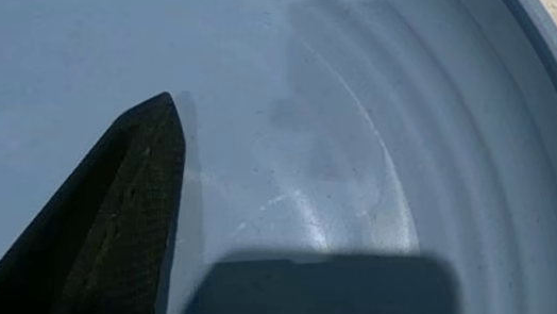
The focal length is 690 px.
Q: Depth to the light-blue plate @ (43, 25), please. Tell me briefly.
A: Measured from the camera, the light-blue plate @ (43, 25) is 15.7 centimeters away.
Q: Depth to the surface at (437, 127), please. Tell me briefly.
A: Measured from the camera, the surface at (437, 127) is 13.1 centimeters away.
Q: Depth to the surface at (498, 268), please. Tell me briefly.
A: Measured from the camera, the surface at (498, 268) is 12.0 centimeters away.
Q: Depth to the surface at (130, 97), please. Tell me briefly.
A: Measured from the camera, the surface at (130, 97) is 15.0 centimeters away.
